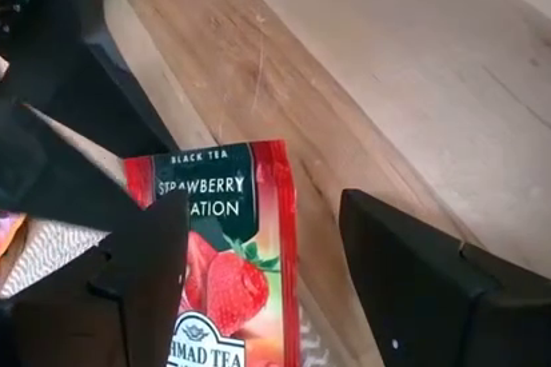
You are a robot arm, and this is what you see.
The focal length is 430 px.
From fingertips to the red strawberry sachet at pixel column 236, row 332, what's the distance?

39 millimeters

